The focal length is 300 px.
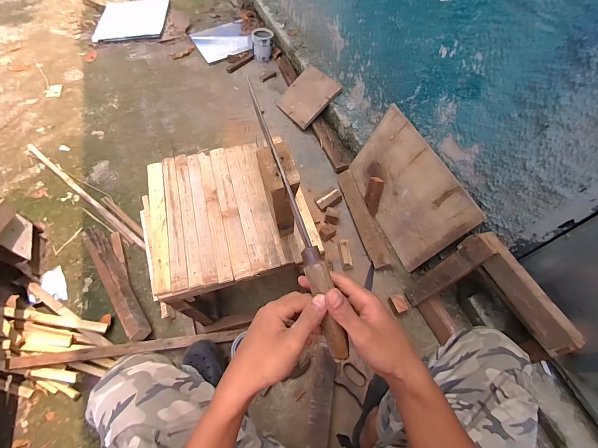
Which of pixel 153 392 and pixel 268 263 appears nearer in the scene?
pixel 153 392

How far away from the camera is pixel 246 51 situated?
5.611ft

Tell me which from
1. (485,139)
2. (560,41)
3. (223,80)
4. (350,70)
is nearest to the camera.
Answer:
(560,41)

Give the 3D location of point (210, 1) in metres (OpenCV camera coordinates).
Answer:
(-0.608, -1.530, 2.037)

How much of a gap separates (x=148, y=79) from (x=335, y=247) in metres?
1.427

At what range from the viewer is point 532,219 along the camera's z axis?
733 millimetres

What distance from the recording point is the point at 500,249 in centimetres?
75.7

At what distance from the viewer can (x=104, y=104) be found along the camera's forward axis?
1543 millimetres

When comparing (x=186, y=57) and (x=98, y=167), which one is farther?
(x=186, y=57)

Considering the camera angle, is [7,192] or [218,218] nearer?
[218,218]

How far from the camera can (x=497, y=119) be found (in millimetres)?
722

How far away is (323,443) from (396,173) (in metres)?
0.887

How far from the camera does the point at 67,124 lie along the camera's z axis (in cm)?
147.6

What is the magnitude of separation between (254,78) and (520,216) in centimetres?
138.6

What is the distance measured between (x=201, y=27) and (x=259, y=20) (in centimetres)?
38.0

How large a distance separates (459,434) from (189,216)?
64.8 cm

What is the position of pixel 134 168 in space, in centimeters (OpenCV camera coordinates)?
(-73.5, -24.9, 132.4)

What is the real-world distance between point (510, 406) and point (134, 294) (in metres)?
1.061

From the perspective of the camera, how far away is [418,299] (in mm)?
993

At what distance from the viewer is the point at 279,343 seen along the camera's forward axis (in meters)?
0.302

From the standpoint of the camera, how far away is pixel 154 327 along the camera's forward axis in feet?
3.230

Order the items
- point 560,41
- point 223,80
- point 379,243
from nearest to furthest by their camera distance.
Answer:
point 560,41 → point 379,243 → point 223,80

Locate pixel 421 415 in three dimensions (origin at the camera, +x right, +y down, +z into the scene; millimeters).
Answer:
(138, 216, 334)
